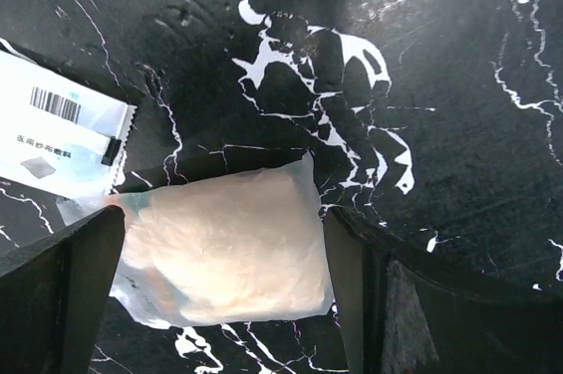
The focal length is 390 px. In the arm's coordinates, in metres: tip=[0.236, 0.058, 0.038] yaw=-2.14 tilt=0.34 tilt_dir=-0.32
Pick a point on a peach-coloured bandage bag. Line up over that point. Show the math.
Peach-coloured bandage bag: at (223, 247)
Where the gripper would land: (227, 192)
Offset right in the picture: about -0.001 m
Offset up in the picture: about -0.024 m
Picture right, in the arm's axes = (cos(yaw), sin(yaw)) = (cos(-2.14), sin(-2.14)) = (-0.539, -0.842)
Picture up, in the arm's axes = (-sin(yaw), cos(yaw)) = (0.842, -0.539)
Move = offset right * picture right + offset up * picture up = -0.001 * (-0.539, -0.842) + (-0.024) * (0.842, -0.539) = (-0.020, 0.014) m
New position = tip + move = (0.236, 0.058) + (-0.020, 0.014) = (0.216, 0.072) m
Distance to move = sqrt((-0.020)^2 + 0.014^2) = 0.024 m
Already lined up (within 0.02 m)? 0.024 >= 0.02, so no
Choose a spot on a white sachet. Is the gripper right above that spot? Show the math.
White sachet: at (16, 119)
Where the gripper would land: (227, 192)
Offset right in the picture: about -0.087 m
Offset up in the picture: about 0.026 m
Picture right, in the arm's axes = (cos(yaw), sin(yaw)) = (cos(-2.14), sin(-2.14)) = (-0.539, -0.842)
Picture up, in the arm's axes = (-sin(yaw), cos(yaw)) = (0.842, -0.539)
Move = offset right * picture right + offset up * picture up = -0.087 * (-0.539, -0.842) + 0.026 * (0.842, -0.539) = (0.069, 0.059) m
New position = tip + move = (0.236, 0.058) + (0.069, 0.059) = (0.305, 0.117) m
Distance to move = sqrt(0.069^2 + 0.059^2) = 0.091 m
Lined up (within 0.02 m)? 0.091 >= 0.02, so no
